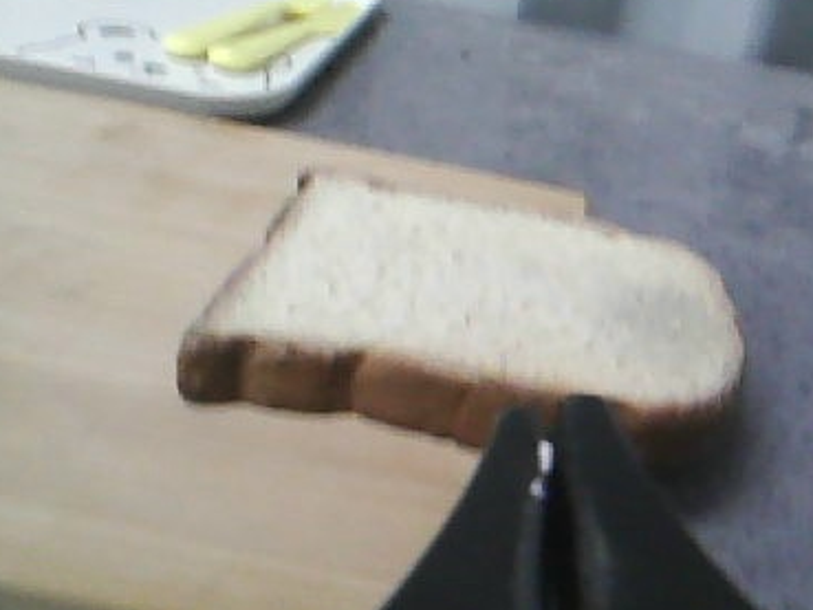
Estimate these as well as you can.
In this image, is the wooden cutting board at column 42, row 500 less than 0.089 meters from the tips of the fingers?
(A) No
(B) Yes
(A)
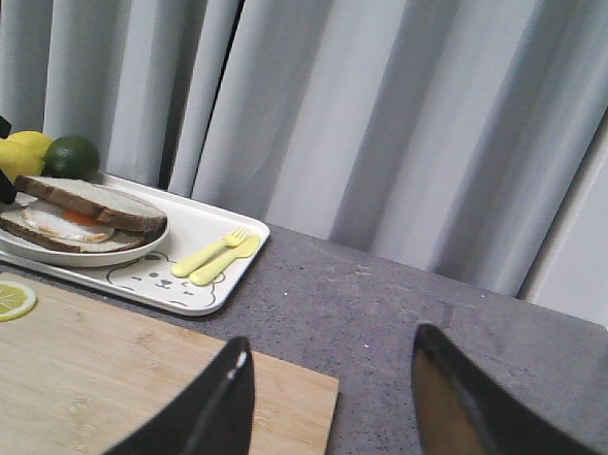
In this image, is the lemon at column 17, row 297 less than 0.7 meters from the tips of the fingers?
(A) No
(B) Yes
(B)
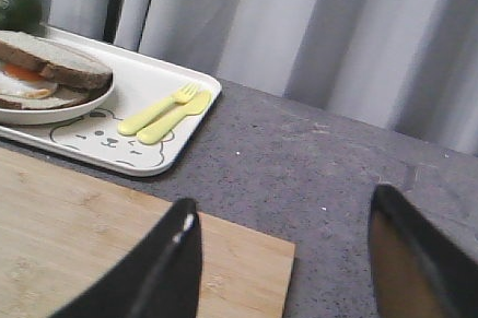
In this image, is the wooden cutting board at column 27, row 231 less than 0.5 meters from the tips of the fingers?
(A) Yes
(B) No
(A)
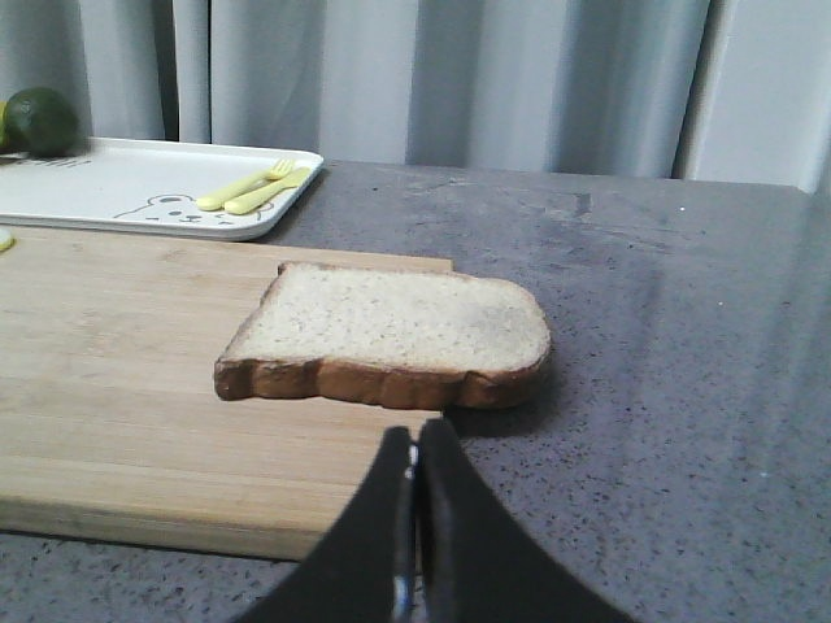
In this image, is the bread less than 0.07 meters from the tips of the fingers?
(A) No
(B) Yes
(A)
